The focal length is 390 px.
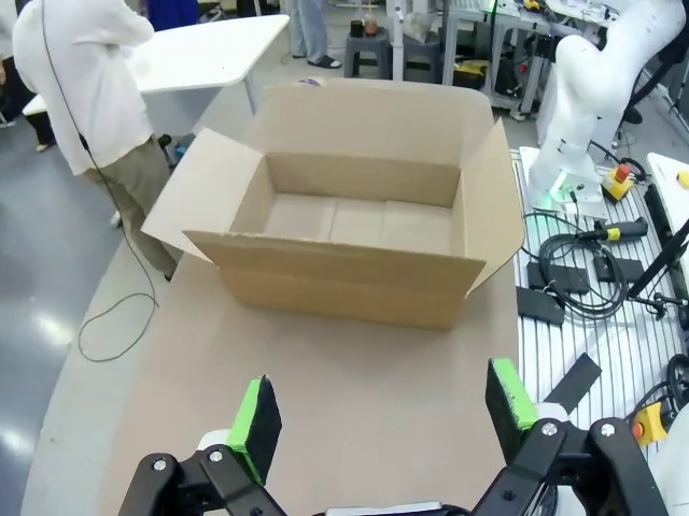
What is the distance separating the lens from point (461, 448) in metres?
0.479

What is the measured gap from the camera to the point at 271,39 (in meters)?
1.236

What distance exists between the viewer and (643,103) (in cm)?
265.2

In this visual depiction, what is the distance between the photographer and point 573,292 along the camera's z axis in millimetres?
759

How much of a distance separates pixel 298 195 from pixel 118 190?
0.878m

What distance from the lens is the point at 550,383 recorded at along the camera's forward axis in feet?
2.174

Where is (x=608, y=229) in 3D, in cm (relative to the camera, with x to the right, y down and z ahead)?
(65.2, -8.3, 80.3)

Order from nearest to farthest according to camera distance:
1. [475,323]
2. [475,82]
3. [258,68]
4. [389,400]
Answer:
[389,400], [475,323], [475,82], [258,68]

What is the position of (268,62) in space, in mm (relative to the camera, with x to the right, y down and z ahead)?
(-635, -1700, 2973)

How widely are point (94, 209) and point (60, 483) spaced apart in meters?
1.576

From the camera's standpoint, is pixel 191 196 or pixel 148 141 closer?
pixel 191 196

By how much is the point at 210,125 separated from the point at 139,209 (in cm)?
128.6

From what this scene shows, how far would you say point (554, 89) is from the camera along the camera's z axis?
1.851m

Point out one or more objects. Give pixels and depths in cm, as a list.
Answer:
- desk [324,367]: 55.9 cm

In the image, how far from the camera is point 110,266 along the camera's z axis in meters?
1.774

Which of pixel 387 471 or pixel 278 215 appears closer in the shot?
pixel 387 471

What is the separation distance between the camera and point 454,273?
0.416m

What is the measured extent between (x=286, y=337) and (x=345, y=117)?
36.6 centimetres
